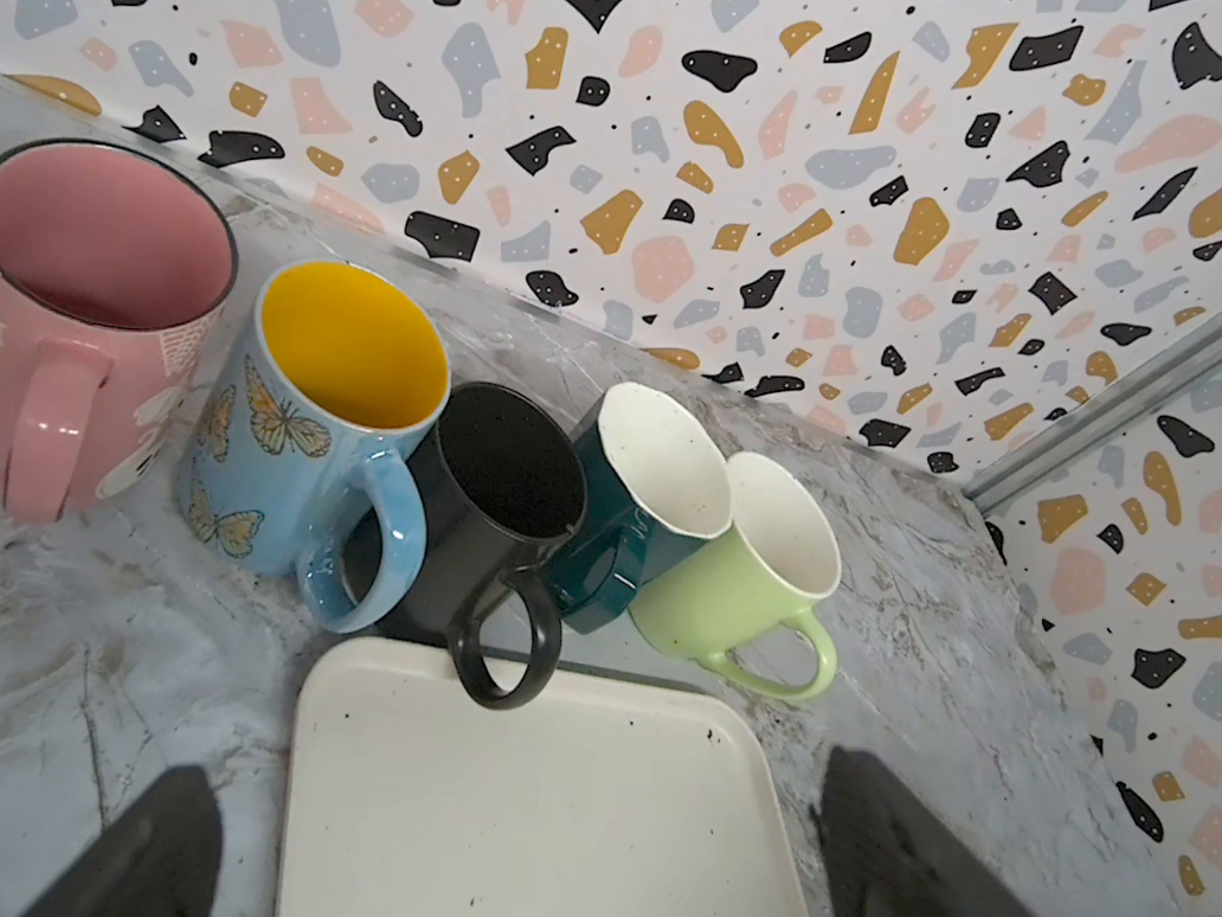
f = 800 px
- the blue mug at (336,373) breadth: 8.8 centimeters
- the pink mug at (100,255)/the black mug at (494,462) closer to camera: the pink mug
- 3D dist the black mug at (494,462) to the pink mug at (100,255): 19.5 centimeters
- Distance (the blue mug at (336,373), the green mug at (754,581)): 23.0 centimeters
